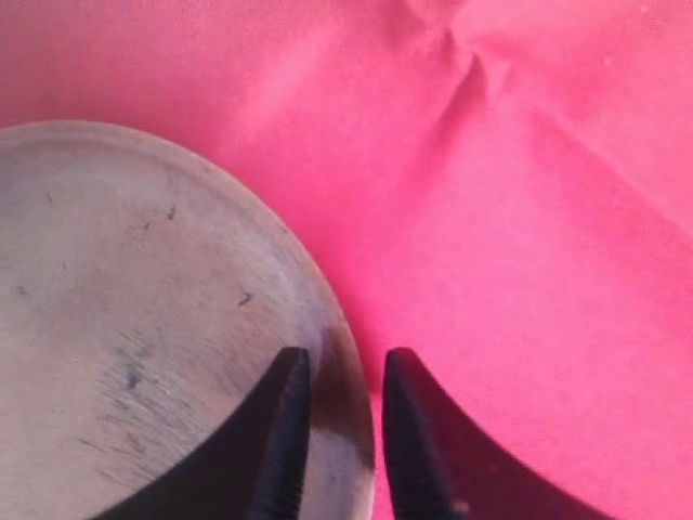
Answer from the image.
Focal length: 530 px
estimated 3D distance, the surface at (429, 16) to the surface at (446, 495)	10.0 centimetres
the plate seen at (131, 326) distance from lens	13.4 centimetres
farther item, the surface at (50, 445) vs the surface at (446, 495)	the surface at (50, 445)
depth of the cloth seen at (541, 217)	11.9 centimetres
the surface at (283, 241) distance from viewpoint	12.8 centimetres
range to the surface at (135, 320)	13.4 centimetres
camera-nearest of the surface at (157, 483) and the surface at (588, 282)	the surface at (157, 483)
estimated depth of the surface at (429, 16)	12.2 centimetres
